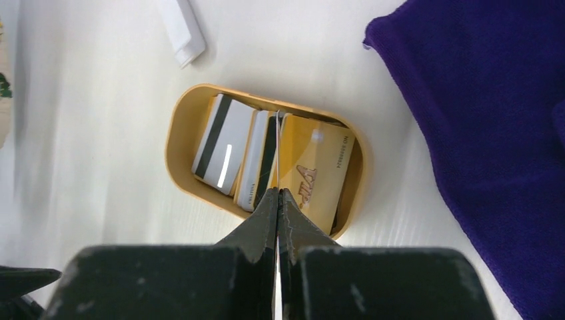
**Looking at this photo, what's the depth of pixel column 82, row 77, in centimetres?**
42.5 centimetres.

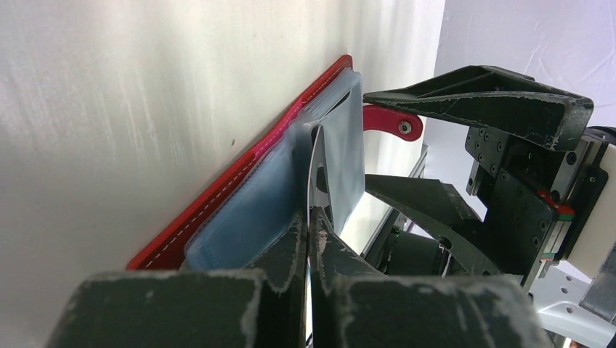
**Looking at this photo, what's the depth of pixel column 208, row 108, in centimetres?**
9.9 centimetres.

